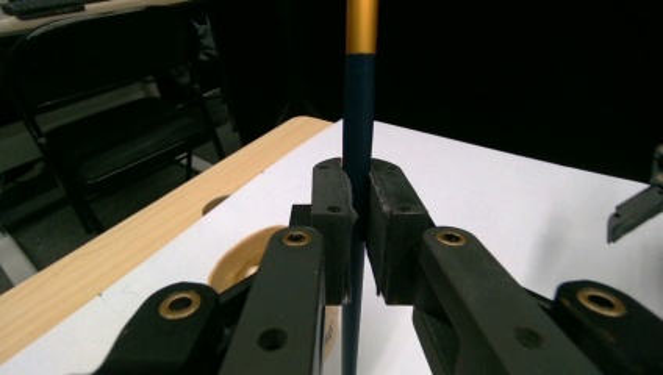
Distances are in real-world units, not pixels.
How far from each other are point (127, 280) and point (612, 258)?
0.42 m

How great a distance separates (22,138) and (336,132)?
1322 mm

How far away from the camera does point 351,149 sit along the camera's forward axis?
0.289ft

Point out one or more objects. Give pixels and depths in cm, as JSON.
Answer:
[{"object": "brush handle", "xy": [358, 117], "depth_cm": 8.5}, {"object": "wooden cup", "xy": [244, 264], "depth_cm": 22.1}]

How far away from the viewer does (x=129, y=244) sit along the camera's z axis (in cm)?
35.7

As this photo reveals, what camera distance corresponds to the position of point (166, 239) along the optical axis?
1.182 feet

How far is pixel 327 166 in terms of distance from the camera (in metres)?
0.09

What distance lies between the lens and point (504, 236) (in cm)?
31.7

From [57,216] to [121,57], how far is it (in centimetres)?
94.3

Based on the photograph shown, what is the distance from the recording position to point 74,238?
1270 mm

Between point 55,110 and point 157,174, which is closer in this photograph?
point 55,110

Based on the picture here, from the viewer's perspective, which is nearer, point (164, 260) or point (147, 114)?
point (164, 260)

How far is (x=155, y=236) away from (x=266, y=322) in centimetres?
36.5

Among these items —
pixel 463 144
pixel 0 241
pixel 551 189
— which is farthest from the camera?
pixel 0 241

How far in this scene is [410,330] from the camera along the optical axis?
9.69 inches

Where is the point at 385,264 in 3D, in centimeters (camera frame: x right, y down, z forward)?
(1.2, 1.8, 7.8)

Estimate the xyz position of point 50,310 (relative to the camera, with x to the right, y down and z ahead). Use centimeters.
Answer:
(-24.7, 10.8, 29.6)

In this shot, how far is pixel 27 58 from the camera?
0.66 meters
